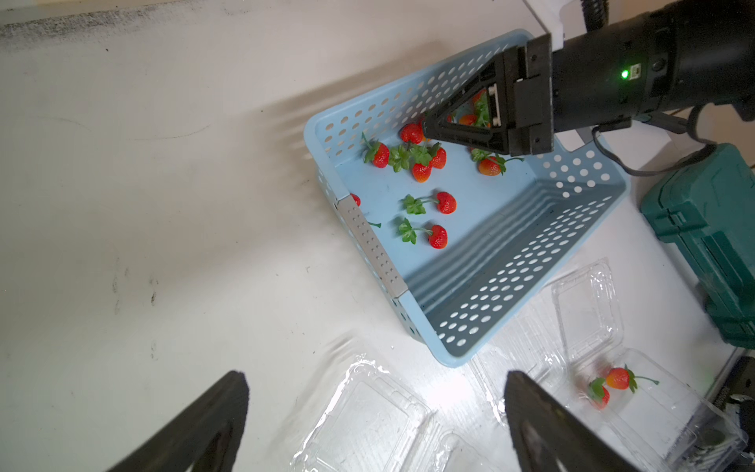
Query: Relative to my gripper, is the light blue perforated basket near column 525, row 217 on the left or the right?
Result: right
Query: Which side of the fingers is the red strawberry near column 420, row 171 on, and how far over?
Result: right: 2 inches
Query: Ignoring left-right and up-down, how far ahead of the fingers along the gripper's pointing direction is the red strawberry near column 420, row 171?
Result: about 9 inches
Query: How far must I push the gripper forward so the fingertips line up with the light blue perforated basket near column 525, row 217?
Result: about 10 inches
